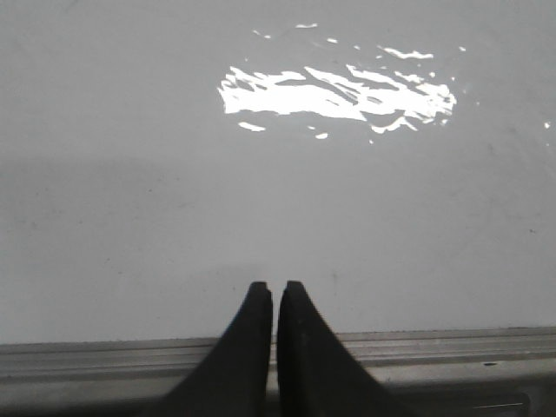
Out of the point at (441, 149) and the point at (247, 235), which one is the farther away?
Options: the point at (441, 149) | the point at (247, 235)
the point at (441, 149)
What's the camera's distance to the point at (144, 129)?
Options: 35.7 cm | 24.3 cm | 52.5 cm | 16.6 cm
16.6 cm
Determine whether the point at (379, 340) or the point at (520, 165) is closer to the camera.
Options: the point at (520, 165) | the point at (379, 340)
the point at (379, 340)
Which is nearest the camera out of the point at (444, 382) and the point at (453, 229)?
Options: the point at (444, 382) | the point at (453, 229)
the point at (444, 382)
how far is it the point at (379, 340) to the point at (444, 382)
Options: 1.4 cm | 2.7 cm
2.7 cm
